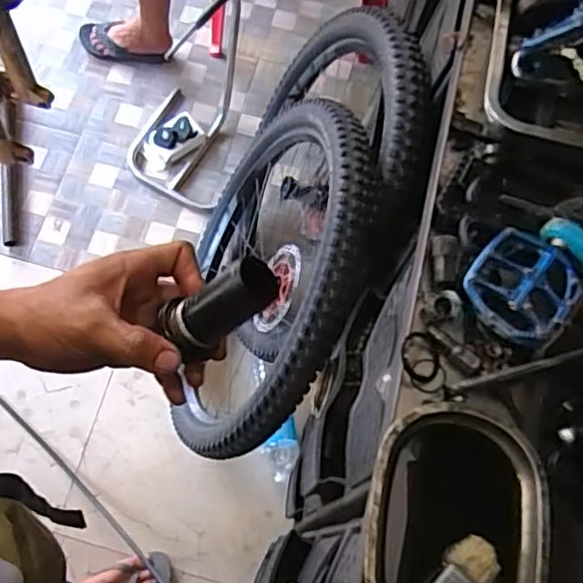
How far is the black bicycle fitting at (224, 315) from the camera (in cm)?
38.2
